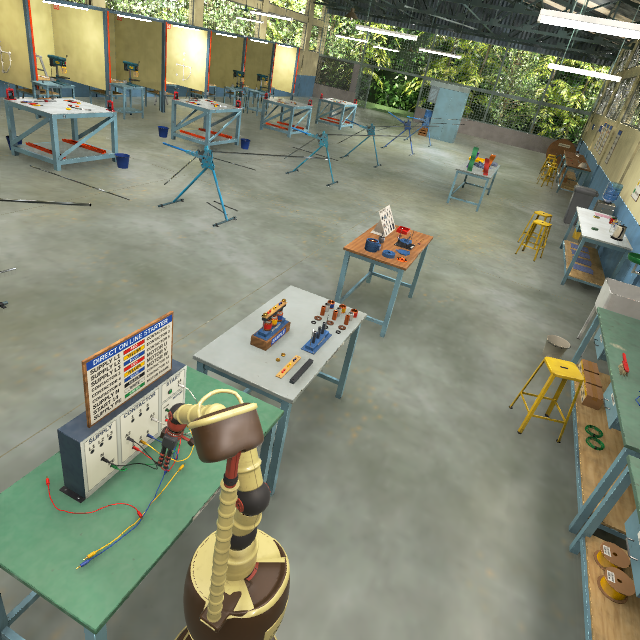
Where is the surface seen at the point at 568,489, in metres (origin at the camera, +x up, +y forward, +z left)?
(-1.329, 3.685, -1.948)

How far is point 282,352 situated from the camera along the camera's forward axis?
120.87 inches

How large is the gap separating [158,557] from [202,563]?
0.18 m

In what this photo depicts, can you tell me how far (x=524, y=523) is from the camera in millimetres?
3317

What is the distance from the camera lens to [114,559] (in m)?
1.73

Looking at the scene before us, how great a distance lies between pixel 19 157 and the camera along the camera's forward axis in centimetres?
826.3

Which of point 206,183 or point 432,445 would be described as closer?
point 432,445

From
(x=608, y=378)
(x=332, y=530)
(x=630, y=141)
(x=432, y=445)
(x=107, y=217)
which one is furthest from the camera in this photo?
(x=630, y=141)

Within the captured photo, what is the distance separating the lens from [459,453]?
3812 millimetres

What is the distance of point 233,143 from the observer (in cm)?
1251.9

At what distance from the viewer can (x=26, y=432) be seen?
10.539 feet

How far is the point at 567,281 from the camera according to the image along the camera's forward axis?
310.35 inches

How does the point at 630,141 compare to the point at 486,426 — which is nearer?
the point at 486,426

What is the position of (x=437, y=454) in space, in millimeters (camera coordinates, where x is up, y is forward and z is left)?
(-1075, 3755, -939)

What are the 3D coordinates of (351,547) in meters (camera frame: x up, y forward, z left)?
(-1.409, 2.910, -0.195)

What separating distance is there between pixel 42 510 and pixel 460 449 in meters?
3.03

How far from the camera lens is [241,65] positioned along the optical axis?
17330 mm

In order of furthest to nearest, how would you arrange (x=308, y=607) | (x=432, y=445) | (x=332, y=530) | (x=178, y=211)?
1. (x=178, y=211)
2. (x=432, y=445)
3. (x=332, y=530)
4. (x=308, y=607)

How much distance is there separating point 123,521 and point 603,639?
2.54 metres

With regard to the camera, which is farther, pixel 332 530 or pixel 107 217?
pixel 107 217

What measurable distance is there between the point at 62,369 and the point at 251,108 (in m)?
15.95

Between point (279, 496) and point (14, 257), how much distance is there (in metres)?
4.20

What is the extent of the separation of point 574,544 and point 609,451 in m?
1.09
